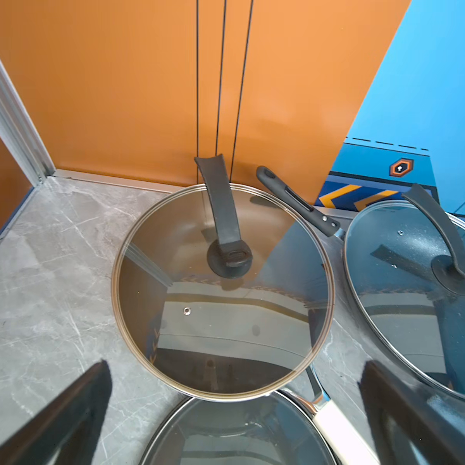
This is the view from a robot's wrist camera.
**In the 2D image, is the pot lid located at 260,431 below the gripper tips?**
yes

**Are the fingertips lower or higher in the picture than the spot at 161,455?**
higher

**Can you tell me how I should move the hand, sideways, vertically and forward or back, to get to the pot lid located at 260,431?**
29 mm right / 285 mm down / 127 mm forward

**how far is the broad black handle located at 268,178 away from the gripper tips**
374 mm

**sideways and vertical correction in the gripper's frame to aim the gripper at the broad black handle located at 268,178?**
51 mm right / 41 mm down

